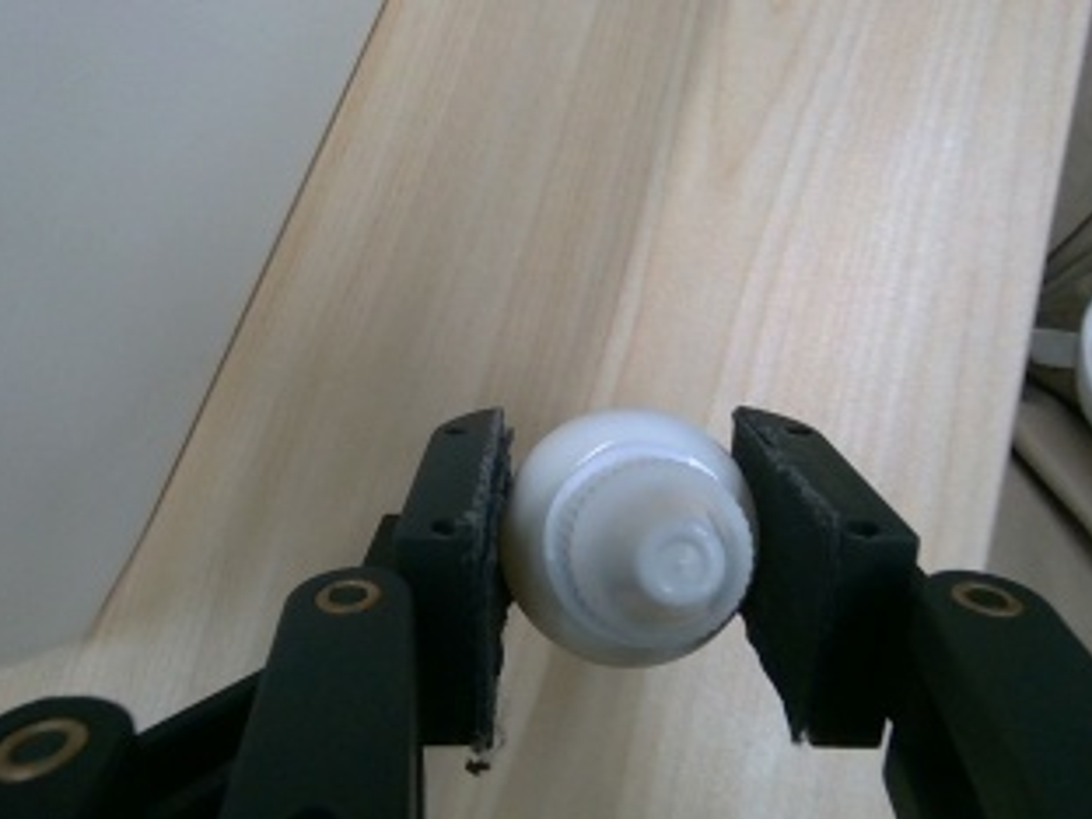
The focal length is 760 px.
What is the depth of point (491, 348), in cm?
15.5
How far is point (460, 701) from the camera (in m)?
0.077
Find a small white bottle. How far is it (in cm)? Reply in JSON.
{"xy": [628, 561], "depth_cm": 8.0}
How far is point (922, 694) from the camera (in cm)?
7.0
